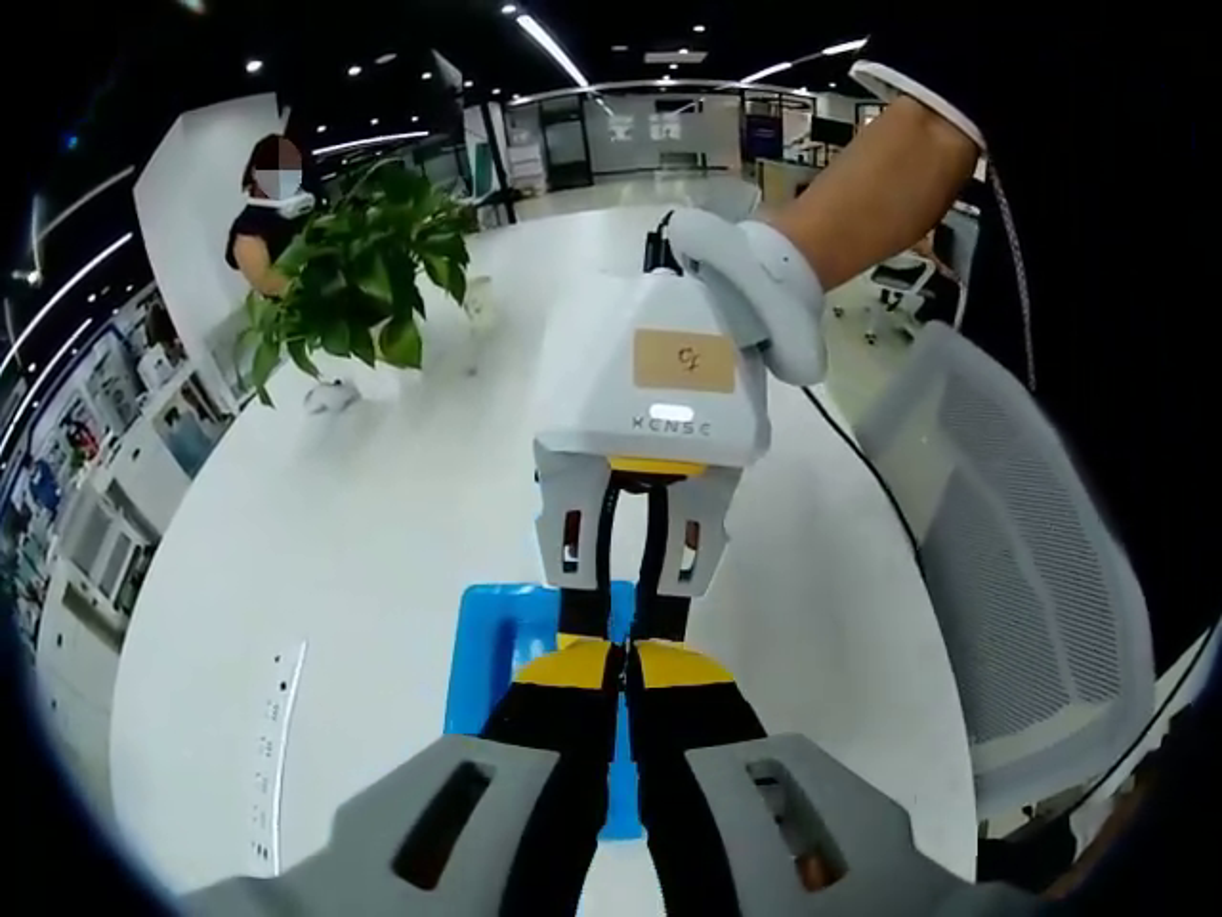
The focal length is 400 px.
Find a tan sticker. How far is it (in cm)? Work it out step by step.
Position in the image: (684, 362)
Edge pixels: (635, 357), (736, 365)
Apparent span = sqrt((736 - 635)^2 + (365 - 357)^2) = 101 px
True span: about 2.6 cm
Depth = focal length * true span / apparent span = 400 * 2.6 / 101 = 10.3 cm
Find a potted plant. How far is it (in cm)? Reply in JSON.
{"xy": [350, 304], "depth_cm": 38.6}
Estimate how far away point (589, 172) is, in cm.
497.2
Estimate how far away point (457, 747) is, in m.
0.05
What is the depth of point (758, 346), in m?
0.11
